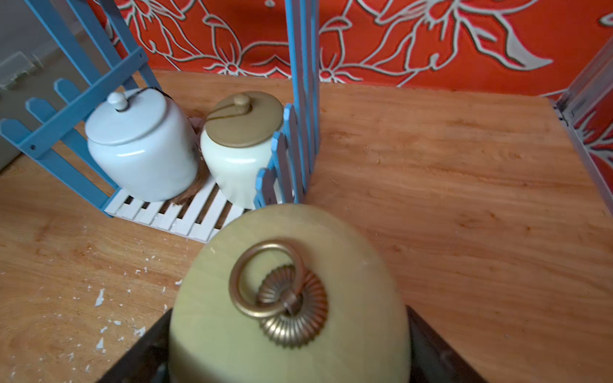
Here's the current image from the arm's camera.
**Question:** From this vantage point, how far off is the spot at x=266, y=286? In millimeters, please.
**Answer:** 70

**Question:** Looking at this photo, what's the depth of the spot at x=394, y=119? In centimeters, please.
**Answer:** 46.3

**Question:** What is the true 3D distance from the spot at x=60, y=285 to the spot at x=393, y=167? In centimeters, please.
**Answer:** 50.2

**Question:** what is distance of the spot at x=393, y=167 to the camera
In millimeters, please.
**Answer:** 403

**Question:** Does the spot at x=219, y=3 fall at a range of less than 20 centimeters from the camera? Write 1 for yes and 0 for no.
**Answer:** 0

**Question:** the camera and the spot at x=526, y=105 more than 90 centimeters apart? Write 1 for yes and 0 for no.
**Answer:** 0

